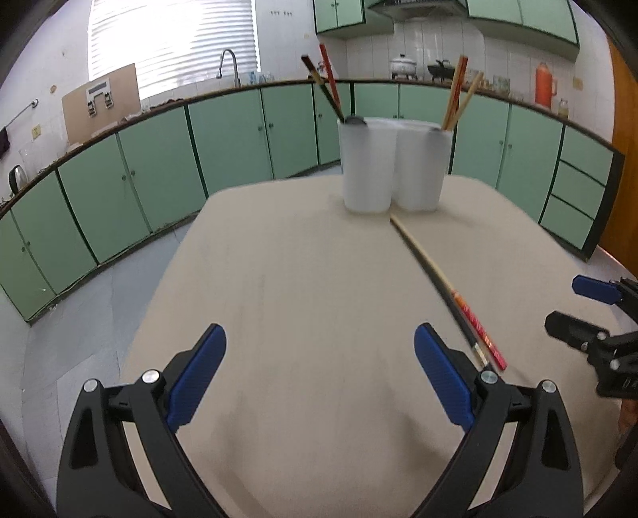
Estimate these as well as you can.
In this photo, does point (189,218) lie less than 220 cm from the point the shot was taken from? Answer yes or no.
yes

